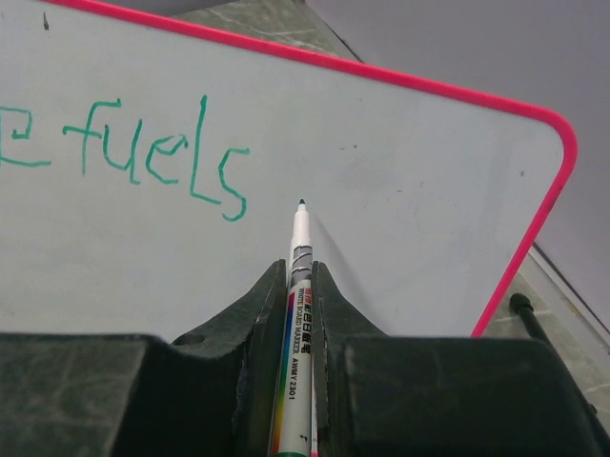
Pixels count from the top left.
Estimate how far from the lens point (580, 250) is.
Estimated at 40 cm.

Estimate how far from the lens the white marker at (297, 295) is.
Estimated at 13 cm.

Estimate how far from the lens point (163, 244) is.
Estimated at 24 cm.

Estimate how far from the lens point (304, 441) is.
Estimated at 9 cm.

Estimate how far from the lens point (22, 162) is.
Estimated at 23 cm.

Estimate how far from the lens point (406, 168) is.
Estimated at 20 cm.

